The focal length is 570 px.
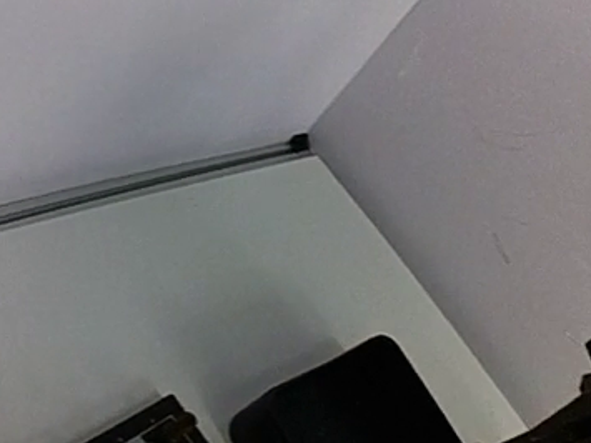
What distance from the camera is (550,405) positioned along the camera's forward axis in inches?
27.42

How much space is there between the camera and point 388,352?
0.531m

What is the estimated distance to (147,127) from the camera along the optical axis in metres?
0.533

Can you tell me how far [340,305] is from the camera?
2.038ft

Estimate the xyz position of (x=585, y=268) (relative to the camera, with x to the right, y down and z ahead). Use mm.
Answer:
(362, 58, 643)

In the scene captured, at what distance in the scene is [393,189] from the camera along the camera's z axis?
764 millimetres

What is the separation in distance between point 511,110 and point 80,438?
0.589 m

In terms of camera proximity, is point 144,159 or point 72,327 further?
point 144,159

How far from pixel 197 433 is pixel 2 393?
14.8 cm

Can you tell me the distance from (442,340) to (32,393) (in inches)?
19.77

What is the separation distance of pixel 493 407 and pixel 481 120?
364 mm

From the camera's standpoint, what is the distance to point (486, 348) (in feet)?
2.409

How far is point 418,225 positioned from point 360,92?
0.651 feet

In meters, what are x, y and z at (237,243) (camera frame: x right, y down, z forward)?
(-0.061, 0.023, 0.588)

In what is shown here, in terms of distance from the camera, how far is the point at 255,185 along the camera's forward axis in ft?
2.194

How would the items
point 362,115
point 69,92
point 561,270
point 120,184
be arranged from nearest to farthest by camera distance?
1. point 69,92
2. point 120,184
3. point 561,270
4. point 362,115

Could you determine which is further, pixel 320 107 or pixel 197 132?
pixel 320 107

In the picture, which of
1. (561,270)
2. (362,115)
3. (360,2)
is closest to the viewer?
(360,2)

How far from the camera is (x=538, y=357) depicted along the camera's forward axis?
0.696 m

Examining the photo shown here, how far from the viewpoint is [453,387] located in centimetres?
64.7

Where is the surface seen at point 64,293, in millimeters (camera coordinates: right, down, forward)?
(-186, 58, 428)

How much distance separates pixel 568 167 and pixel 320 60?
32.9 centimetres

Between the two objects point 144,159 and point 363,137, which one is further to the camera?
point 363,137
